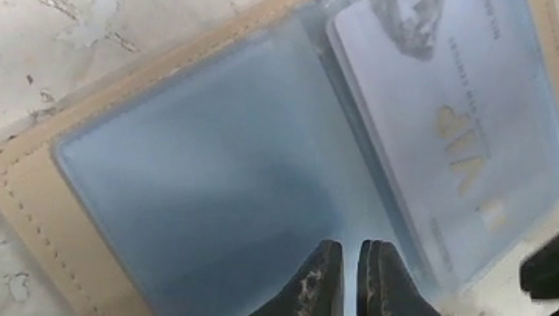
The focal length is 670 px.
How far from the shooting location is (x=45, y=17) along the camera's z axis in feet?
0.460

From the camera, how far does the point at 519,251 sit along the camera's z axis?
217 mm

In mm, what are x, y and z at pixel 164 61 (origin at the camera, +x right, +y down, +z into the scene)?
(-24, -21, 152)

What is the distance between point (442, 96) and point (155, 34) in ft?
0.266

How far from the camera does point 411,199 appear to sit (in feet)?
0.611

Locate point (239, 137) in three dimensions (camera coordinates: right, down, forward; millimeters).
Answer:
(-9, -5, 163)

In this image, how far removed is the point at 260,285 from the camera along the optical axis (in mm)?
170

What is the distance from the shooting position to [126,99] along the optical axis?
0.150 metres

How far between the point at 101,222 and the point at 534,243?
5.68 inches

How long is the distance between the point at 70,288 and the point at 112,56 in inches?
1.95

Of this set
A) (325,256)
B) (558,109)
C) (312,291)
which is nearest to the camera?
(312,291)

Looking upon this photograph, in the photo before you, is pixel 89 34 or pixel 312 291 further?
pixel 89 34

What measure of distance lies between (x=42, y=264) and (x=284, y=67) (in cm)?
6.9

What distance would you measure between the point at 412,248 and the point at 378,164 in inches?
1.06

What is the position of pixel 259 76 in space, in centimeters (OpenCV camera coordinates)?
(-0.4, -1.9, 16.3)

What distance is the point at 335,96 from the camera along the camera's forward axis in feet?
0.571

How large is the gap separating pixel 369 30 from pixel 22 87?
0.268 feet

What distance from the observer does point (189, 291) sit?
162mm

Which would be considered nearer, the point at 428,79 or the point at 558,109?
the point at 428,79

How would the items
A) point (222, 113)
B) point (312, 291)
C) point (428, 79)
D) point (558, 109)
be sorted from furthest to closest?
point (558, 109) → point (428, 79) → point (222, 113) → point (312, 291)

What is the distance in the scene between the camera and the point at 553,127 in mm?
211

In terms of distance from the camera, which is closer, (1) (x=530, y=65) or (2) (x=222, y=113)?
(2) (x=222, y=113)

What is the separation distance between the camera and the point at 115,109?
149 millimetres
